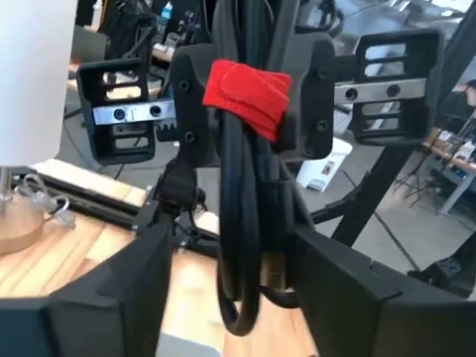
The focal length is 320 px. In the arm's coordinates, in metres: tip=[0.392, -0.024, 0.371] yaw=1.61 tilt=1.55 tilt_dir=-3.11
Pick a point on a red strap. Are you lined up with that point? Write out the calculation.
Red strap: at (246, 90)
Spot straight below the gripper: (231, 237)
Gap right in the picture ≈ -0.014 m (measured parallel to the ground, though from here the point appears right of the landing spot)
Gap up in the picture ≈ 0.001 m
Picture right, in the arm's axes = (cos(yaw), sin(yaw)) = (cos(1.61), sin(1.61)) = (-0.039, 0.999)
Picture up, in the arm's axes = (-sin(yaw), cos(yaw)) = (-0.999, -0.039)
Move = gap right × picture right + gap up × picture up = -0.014 × (-0.039, 0.999) + 0.001 × (-0.999, -0.039) = (0.000, -0.014) m
New position = tip + move = (0.392, -0.024) + (0.000, -0.014) = (0.392, -0.038) m
Distance to move = √(0.000² + (-0.014)²) = 0.014 m
Lined up (within 0.02 m)? 0.014 < 0.02, so yes
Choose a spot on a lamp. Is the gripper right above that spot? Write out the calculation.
Lamp: at (6, 38)
Spot straight below the gripper: (231, 237)
Gap right in the picture ≈ -0.261 m
Gap up in the picture ≈ 0.327 m
Picture right, in the arm's axes = (cos(yaw), sin(yaw)) = (cos(1.61), sin(1.61)) = (-0.039, 0.999)
Picture up, in the arm's axes = (-sin(yaw), cos(yaw)) = (-0.999, -0.039)
Move = gap right × picture right + gap up × picture up = -0.261 × (-0.039, 0.999) + 0.327 × (-0.999, -0.039) = (-0.316, -0.273) m
New position = tip + move = (0.392, -0.024) + (-0.316, -0.273) = (0.076, -0.297) m
Distance to move = √((-0.316)² + (-0.273)²) = 0.418 m
Lined up (within 0.02 m)? 0.418 ≥ 0.02, so no
